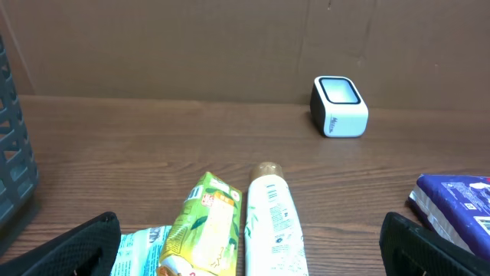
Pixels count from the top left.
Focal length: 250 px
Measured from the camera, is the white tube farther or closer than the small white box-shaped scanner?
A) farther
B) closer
B
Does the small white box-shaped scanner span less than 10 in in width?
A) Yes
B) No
A
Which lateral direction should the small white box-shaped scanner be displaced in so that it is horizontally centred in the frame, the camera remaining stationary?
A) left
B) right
A
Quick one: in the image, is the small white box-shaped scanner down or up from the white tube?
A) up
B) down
A
